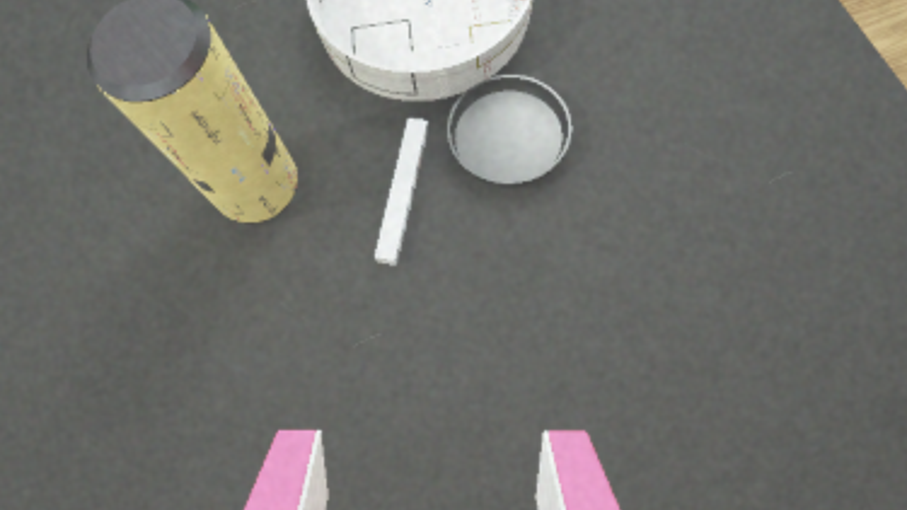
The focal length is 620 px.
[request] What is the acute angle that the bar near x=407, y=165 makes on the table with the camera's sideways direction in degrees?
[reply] 79 deg
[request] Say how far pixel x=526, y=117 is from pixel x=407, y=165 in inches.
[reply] 3.1 inches
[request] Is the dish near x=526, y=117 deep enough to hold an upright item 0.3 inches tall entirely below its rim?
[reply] yes
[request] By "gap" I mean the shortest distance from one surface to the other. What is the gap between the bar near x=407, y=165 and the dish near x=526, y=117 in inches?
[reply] 0.5 inches
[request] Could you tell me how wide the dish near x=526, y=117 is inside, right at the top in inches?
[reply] 2.7 inches
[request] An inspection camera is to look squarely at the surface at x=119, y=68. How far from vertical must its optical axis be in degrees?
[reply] 1 deg
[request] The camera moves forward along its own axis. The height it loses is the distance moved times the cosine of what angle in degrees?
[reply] 20 deg
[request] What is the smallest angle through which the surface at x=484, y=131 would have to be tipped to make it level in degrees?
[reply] 0 deg
